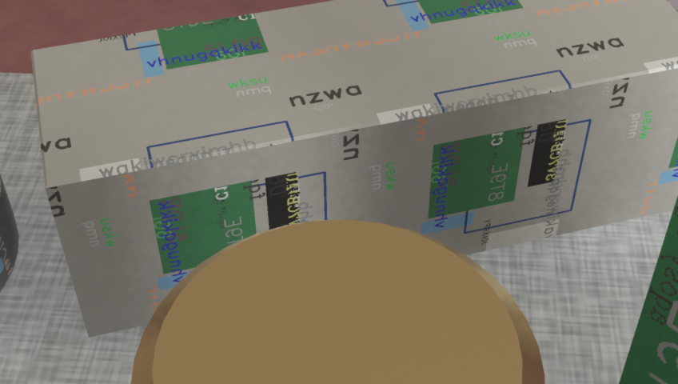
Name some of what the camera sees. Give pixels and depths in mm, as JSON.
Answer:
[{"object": "box", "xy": [352, 131], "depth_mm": 291}]

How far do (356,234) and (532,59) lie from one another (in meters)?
0.15

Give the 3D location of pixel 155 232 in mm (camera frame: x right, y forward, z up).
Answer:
(-53, 297, -12)

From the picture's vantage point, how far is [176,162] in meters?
0.28

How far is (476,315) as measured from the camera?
0.17 metres

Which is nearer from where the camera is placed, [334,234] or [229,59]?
[334,234]

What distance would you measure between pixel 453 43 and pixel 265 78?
0.196 ft

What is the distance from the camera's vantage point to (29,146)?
1.262 feet

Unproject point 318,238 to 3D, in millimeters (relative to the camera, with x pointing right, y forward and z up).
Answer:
(-4, 180, -8)

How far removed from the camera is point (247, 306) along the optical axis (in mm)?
169

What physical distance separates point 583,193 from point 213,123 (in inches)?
4.97

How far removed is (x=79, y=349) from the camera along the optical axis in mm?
318

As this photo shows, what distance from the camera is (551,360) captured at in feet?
1.03

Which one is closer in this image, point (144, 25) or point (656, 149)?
point (656, 149)

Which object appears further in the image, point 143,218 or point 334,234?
point 143,218

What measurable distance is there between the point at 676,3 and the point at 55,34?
1110mm

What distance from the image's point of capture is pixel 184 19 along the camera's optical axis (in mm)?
1909

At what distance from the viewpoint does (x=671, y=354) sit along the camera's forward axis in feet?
0.60
